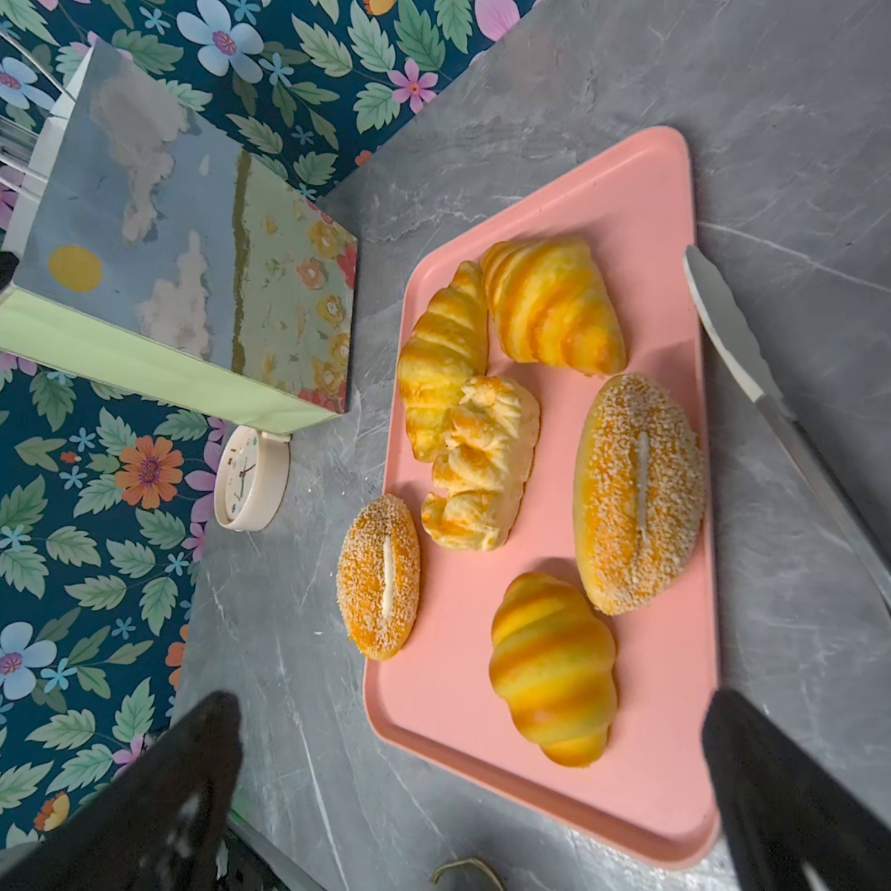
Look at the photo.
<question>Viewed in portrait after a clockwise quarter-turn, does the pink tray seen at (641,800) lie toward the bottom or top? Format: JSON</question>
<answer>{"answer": "bottom"}</answer>
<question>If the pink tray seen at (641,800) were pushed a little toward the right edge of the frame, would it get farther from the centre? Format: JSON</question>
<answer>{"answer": "yes"}</answer>
